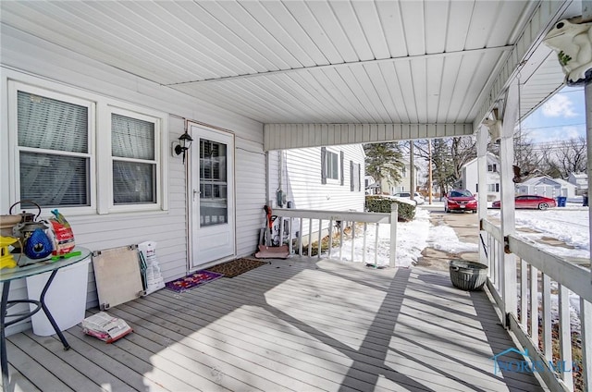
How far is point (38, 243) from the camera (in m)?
1.873
